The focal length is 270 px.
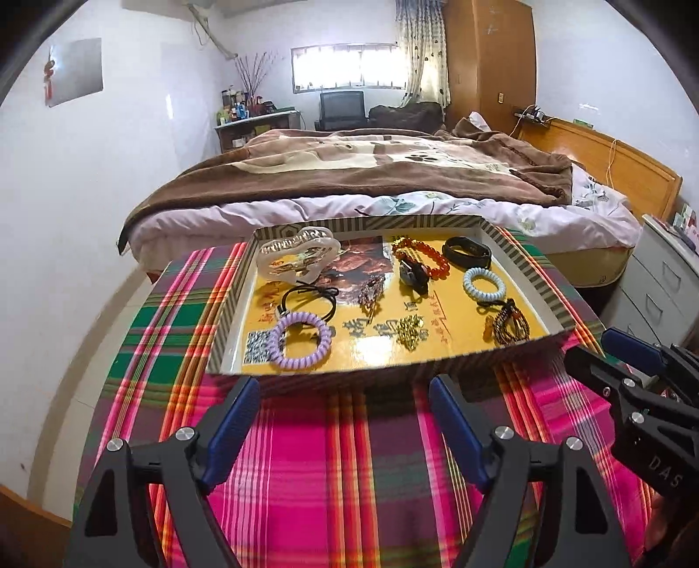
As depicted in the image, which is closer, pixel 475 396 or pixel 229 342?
pixel 475 396

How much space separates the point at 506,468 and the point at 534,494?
14.1cm

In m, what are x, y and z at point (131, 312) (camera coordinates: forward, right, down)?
(1.054, -1.106, 0.032)

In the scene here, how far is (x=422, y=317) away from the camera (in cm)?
24.8

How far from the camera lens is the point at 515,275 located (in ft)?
0.933

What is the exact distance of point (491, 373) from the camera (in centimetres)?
20.0

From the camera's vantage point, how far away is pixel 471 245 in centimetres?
32.2

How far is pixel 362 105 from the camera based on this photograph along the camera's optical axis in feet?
6.806

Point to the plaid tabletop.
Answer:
(350, 458)

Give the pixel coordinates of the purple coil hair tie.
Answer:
(301, 340)

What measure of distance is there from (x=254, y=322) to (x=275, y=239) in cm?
14.3

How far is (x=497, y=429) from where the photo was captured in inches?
2.81

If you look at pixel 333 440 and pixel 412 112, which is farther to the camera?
pixel 412 112

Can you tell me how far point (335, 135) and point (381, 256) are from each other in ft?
5.354

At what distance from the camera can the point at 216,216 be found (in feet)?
1.953

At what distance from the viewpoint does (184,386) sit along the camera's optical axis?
0.203 m

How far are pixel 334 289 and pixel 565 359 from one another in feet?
0.721

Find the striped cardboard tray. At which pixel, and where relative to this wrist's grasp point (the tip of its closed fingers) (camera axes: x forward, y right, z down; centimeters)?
(515, 258), offset (15.1, 20.9, -9.4)

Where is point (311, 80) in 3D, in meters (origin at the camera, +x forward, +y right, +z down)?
(1.986, -0.356, -2.286)

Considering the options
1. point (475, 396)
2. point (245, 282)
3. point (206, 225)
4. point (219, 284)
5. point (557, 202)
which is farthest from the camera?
point (557, 202)
